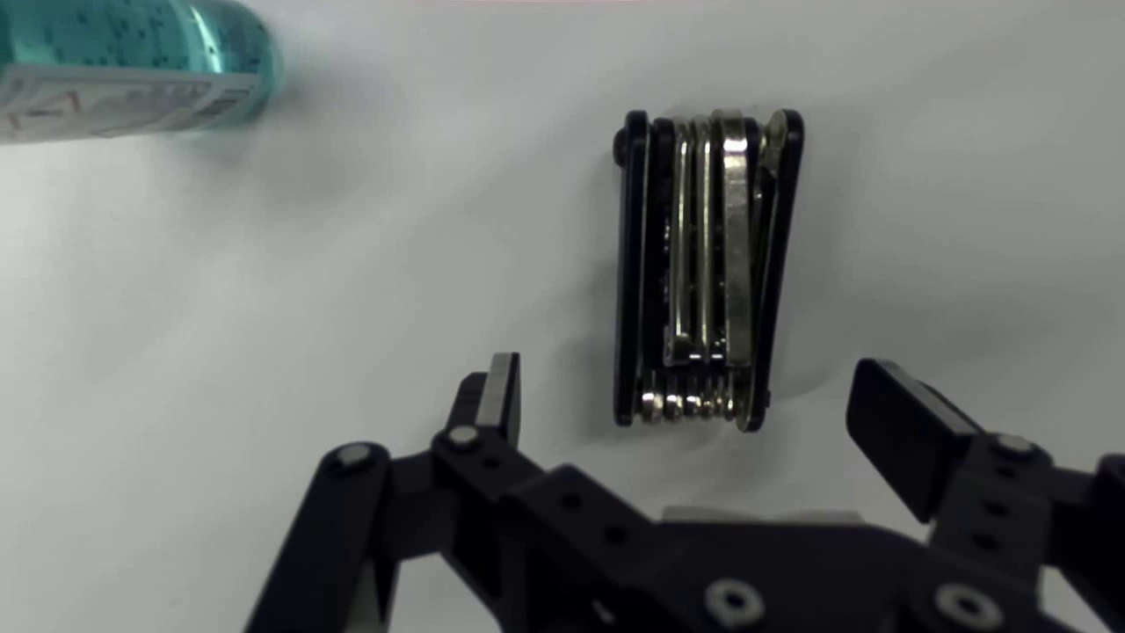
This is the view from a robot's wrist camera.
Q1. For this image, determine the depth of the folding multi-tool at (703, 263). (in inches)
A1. 5.9 in.

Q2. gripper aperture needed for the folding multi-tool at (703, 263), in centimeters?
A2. 4.3 cm.

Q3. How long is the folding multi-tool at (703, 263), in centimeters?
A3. 8.4 cm.

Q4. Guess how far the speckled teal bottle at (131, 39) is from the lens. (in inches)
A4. 4.6 in.

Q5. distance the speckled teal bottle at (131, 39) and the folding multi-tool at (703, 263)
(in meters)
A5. 0.131 m.

